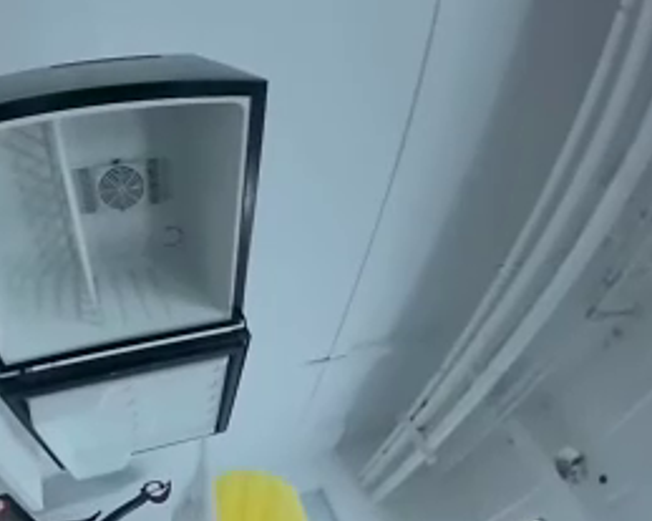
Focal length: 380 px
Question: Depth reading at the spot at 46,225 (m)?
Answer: about 0.60 meters

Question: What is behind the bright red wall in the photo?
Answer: The wall isn't red; it is a pale bluish white.

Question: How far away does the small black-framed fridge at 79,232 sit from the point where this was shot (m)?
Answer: about 0.51 meters

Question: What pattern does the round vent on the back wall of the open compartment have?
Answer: Fan-like spokes radiating from its centre

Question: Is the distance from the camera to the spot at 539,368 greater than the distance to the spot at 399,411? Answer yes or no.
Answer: no

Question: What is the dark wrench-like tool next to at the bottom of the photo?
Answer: A bright yellow object

